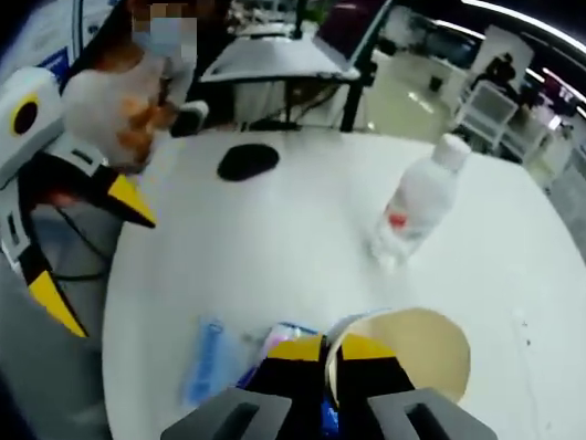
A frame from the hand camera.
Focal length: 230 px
Prompt: closer to camera: the point at (406, 37) or the point at (367, 299)? Use a full sentence.
Response: When the point at (406, 37) and the point at (367, 299) are compared by distance to the camera, the closer is the point at (367, 299).

Prompt: Estimate the distance that separates the point at (406, 37) and the point at (195, 112). In millimetres, please. Use a full sentence.
Response: The point at (195, 112) lies at a distance from the point at (406, 37) of about 4351 mm.

Prompt: How big is the depth gap between the point at (267, 168) and the point at (196, 357), in millimetres? Use a full sentence.
Response: The camera's distance to the point at (267, 168) is greater than its distance to the point at (196, 357) by 192 mm.

Prompt: Which sits further from the lens, the point at (447, 205) or the point at (354, 290)? Use a full sentence.
Response: Of the point at (354, 290) and the point at (447, 205), the one farther from the camera is the point at (354, 290).

Prompt: What's the range from the camera to the point at (195, 112), in millimetres? Use a full sentence.
Response: The distance between the lens and the point at (195, 112) is 806 mm.

Prompt: dist the point at (447, 205) to the point at (267, 168), in millimetres? Use a full sentence.
Response: Measured point to point, the point at (447, 205) and the point at (267, 168) are 266 mm apart.

